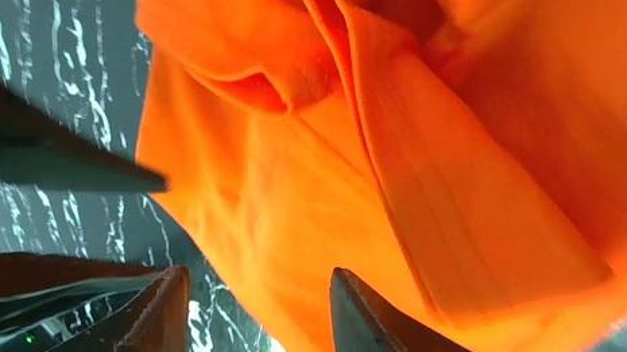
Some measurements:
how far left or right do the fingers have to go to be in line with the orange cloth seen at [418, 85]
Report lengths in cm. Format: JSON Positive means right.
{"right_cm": 4.4}
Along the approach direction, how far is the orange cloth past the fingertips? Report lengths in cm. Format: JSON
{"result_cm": 3.6}
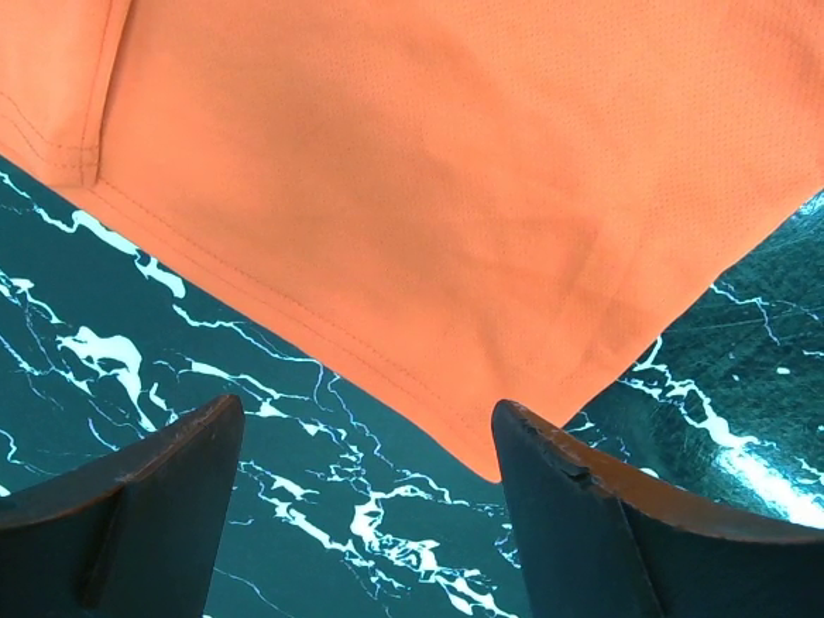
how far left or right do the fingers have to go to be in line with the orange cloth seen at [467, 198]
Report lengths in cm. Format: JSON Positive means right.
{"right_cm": 3.2}
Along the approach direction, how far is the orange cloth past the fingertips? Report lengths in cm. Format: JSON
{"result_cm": 7.4}
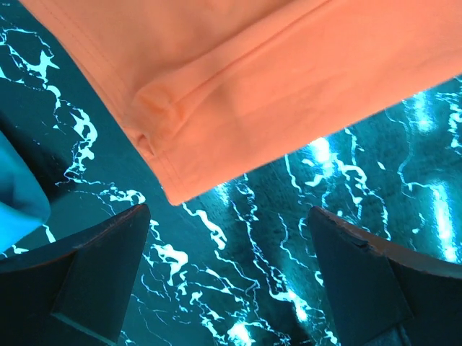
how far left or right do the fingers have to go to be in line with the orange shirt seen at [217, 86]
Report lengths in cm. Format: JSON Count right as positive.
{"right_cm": -1.0}
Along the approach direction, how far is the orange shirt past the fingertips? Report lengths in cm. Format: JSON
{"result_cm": 11.0}
